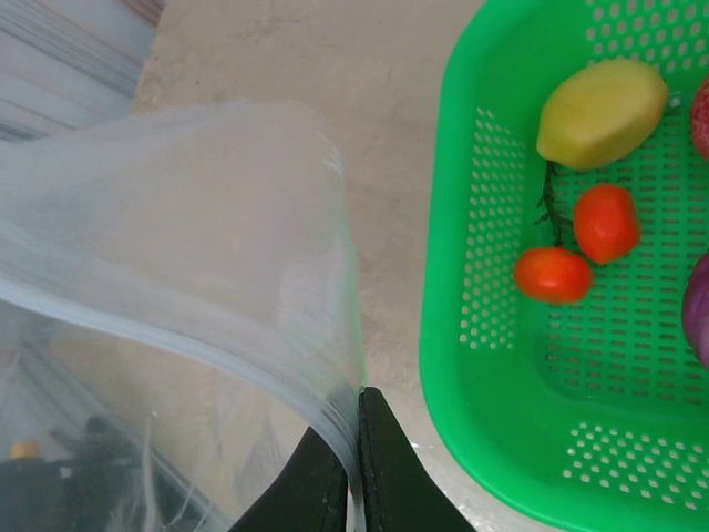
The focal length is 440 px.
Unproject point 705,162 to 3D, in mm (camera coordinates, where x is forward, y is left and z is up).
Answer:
(248, -202, 58)

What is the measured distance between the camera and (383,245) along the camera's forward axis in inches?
13.63

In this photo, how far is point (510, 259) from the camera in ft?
0.883

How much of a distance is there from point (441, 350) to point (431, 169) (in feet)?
0.552

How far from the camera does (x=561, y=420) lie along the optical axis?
9.53 inches

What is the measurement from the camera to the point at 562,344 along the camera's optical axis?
270 mm

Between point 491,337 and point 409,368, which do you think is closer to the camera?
point 491,337

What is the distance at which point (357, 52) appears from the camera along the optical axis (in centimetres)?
38.8

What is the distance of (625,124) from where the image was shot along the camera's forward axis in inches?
9.32

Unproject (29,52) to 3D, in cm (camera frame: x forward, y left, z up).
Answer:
(51.6, 38.4, 25.1)

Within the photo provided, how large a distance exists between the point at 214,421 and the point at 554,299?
318 millimetres

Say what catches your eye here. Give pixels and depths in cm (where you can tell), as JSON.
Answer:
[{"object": "bag", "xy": [188, 222]}, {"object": "tray", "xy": [443, 277], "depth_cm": 22.0}]

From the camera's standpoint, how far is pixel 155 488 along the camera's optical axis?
41.6 cm

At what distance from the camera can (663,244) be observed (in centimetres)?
25.2

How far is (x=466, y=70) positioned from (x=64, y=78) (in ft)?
1.805

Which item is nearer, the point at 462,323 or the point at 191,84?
the point at 462,323

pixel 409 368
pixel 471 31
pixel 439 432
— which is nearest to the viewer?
pixel 439 432

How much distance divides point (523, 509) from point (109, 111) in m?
0.669
